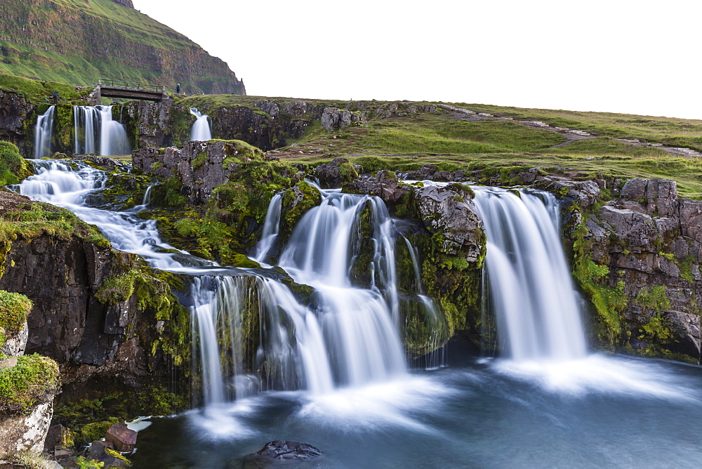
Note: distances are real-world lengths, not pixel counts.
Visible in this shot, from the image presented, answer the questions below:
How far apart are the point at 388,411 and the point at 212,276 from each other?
6.14 metres

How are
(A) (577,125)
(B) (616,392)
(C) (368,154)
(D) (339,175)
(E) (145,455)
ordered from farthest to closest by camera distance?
(A) (577,125), (C) (368,154), (D) (339,175), (B) (616,392), (E) (145,455)

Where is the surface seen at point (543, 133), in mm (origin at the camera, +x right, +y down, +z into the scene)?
(18596, -9721, 39281)

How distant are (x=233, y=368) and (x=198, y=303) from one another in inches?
80.4

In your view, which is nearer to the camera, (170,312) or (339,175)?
(170,312)

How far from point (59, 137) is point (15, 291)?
1216 inches

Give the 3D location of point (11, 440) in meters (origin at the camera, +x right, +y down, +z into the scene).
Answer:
(-4.29, 2.60, 5.14)

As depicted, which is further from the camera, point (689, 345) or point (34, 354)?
point (689, 345)

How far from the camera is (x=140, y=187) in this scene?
19.1 metres

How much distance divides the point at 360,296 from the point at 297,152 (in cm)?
2045

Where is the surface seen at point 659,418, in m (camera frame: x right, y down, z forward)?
(8.72, 5.19, 11.50)

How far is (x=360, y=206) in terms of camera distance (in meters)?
16.4

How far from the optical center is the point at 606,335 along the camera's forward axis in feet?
51.5

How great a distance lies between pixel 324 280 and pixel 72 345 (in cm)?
798

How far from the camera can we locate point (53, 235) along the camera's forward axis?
28.4 ft

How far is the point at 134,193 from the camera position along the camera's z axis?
18.7m

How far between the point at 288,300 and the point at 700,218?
16.6 m

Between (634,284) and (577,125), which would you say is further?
(577,125)

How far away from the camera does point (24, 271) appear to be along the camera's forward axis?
27.3ft

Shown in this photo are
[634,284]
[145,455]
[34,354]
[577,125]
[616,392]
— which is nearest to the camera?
[34,354]

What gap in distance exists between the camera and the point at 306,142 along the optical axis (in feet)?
124

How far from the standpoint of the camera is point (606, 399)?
1237cm

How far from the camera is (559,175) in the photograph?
69.0 ft
